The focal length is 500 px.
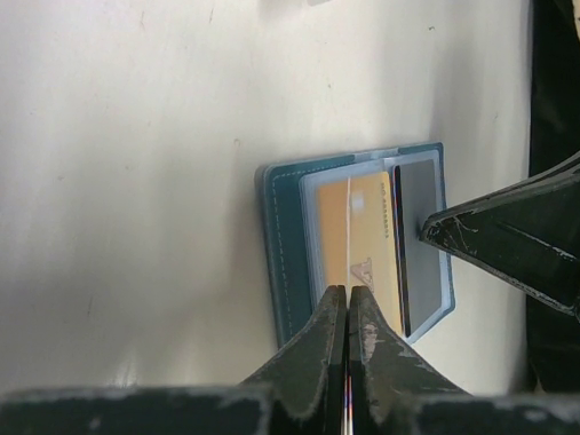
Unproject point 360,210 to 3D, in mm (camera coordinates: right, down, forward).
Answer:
(30, -3, 202)

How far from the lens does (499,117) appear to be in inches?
15.72

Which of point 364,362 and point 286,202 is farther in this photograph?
point 286,202

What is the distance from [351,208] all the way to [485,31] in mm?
252

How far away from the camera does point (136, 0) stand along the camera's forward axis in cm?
13.5

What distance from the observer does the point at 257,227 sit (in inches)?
6.71

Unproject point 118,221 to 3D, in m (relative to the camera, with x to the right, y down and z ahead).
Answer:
(-0.043, 0.001, 0.131)

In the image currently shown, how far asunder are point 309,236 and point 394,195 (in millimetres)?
66

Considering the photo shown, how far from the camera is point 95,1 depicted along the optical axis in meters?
0.127

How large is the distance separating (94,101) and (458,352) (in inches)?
11.15

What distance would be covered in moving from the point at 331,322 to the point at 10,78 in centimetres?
8.5

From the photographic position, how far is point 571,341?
1.430 ft

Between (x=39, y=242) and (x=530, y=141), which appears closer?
(x=39, y=242)

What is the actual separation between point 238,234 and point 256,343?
3.9 cm

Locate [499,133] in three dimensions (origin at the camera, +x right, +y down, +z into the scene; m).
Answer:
(0.177, -0.071, 0.400)

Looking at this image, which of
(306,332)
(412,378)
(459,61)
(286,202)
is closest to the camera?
(412,378)

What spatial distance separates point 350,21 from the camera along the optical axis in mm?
217

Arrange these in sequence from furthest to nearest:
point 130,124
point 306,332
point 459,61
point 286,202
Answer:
point 459,61 → point 286,202 → point 130,124 → point 306,332

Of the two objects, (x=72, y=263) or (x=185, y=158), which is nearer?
(x=72, y=263)

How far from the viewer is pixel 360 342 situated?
0.096 metres

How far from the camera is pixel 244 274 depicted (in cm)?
16.6

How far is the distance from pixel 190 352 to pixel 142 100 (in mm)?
72

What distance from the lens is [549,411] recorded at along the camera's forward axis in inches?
1.17
